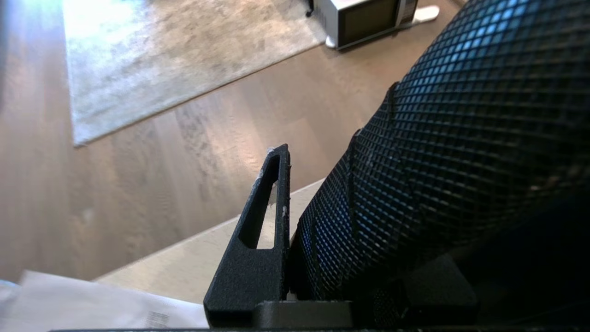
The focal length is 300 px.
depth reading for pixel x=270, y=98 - 167 cm
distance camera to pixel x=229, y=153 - 157 cm
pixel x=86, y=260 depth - 145 cm
